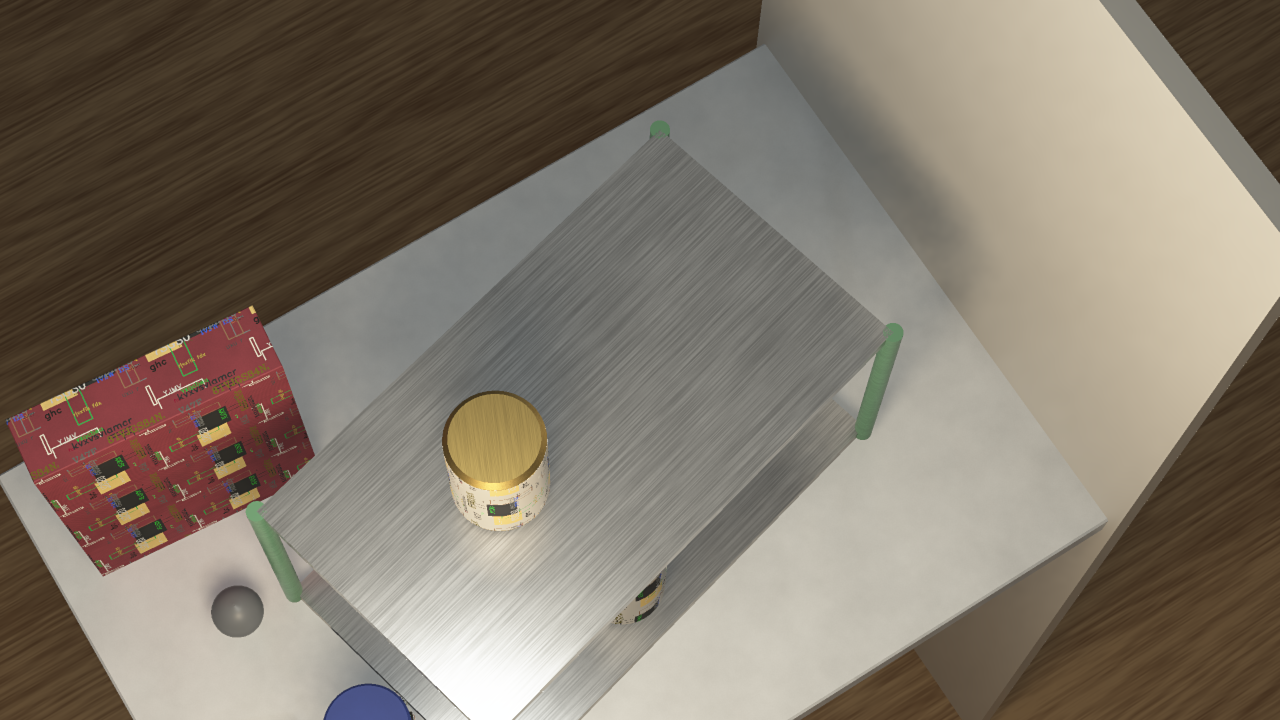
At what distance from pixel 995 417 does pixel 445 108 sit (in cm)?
124.0

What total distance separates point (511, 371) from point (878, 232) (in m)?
0.448

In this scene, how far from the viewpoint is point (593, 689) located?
1.993 meters

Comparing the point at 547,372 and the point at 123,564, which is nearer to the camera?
the point at 547,372

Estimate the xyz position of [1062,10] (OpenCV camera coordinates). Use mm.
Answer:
(281, -232, 1621)

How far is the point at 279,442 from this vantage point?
1955 mm

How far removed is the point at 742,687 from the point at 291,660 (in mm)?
372

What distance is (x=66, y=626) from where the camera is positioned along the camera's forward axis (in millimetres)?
2895

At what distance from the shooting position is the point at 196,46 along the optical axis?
124.46 inches

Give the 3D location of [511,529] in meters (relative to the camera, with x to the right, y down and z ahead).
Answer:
(-0.095, 0.125, 1.799)

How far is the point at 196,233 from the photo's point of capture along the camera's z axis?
3071 mm

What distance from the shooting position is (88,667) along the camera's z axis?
9.443 ft

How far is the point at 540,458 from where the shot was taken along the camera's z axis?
1710mm

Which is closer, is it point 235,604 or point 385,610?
point 385,610

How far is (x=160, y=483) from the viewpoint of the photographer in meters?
1.908

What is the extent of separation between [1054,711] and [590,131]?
0.931m

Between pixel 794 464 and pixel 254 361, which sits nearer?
pixel 254 361
